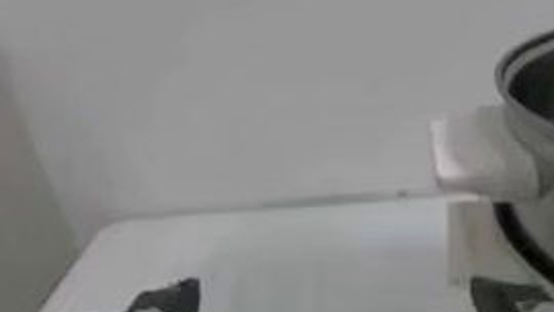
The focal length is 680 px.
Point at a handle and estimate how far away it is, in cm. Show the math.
Position in the image: (485, 165)
Opposite edges: (433, 159), (525, 151)
Size in the image = √((525 − 433)² + (159 − 151)²) = 92 px
Actual size ≈ 4.3 cm
Depth = focal length × actual size ÷ size in the image = 680 × 4.3 ÷ 92 = 31.8 cm
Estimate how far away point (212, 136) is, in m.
0.714
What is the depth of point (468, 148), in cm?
32.4
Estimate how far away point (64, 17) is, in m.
0.682
